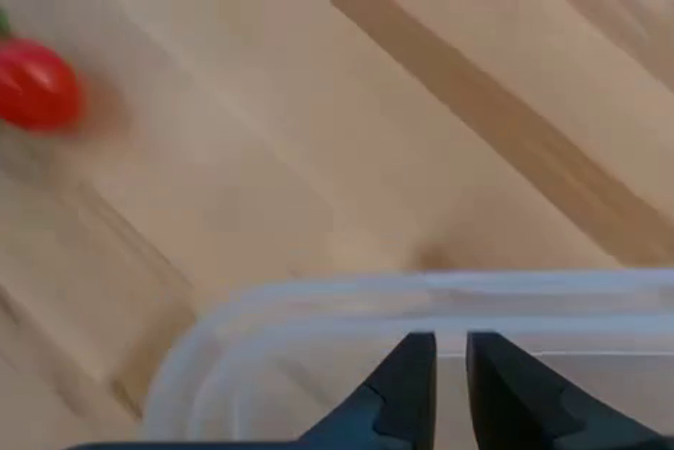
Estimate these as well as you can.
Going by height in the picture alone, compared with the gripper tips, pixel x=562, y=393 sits lower.
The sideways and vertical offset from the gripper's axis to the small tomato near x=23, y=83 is 118 mm left and 57 mm up.
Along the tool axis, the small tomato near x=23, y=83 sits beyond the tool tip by 44 mm.
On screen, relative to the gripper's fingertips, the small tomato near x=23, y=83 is higher.
